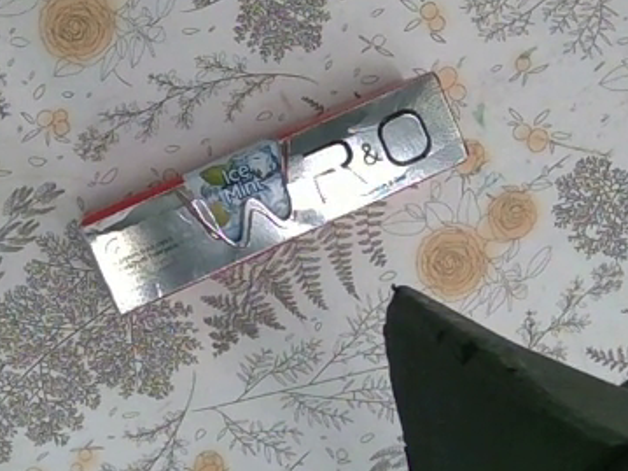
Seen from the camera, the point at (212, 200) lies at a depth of 14.1 inches.
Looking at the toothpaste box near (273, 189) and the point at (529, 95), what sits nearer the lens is the toothpaste box near (273, 189).
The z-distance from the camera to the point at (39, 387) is 15.3 inches.
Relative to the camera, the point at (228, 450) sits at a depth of 16.3 inches.
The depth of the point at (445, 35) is 16.4 inches.
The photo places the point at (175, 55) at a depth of 15.2 inches.
